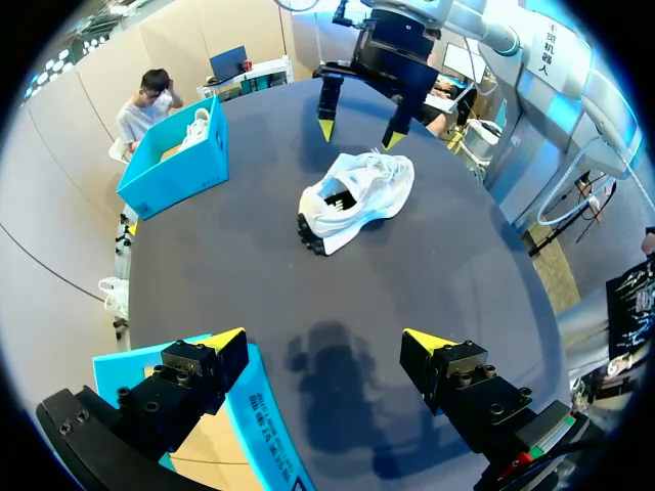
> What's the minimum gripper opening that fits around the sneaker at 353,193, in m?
0.129 m
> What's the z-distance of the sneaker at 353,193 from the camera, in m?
0.340 m
